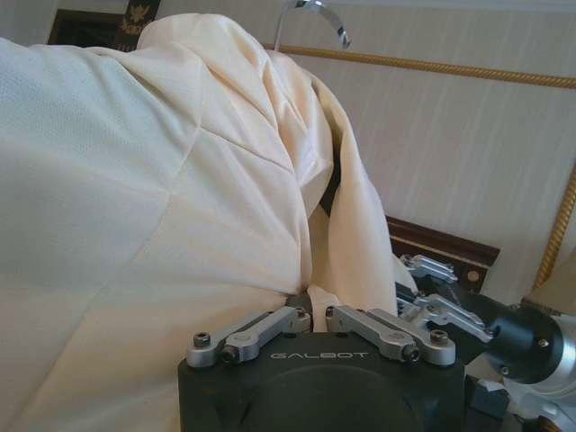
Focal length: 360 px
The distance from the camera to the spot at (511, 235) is 5.1 feet.
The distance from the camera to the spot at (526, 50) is 5.2 feet.
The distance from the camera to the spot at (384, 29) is 6.1 feet.
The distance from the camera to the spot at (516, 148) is 5.1 feet.
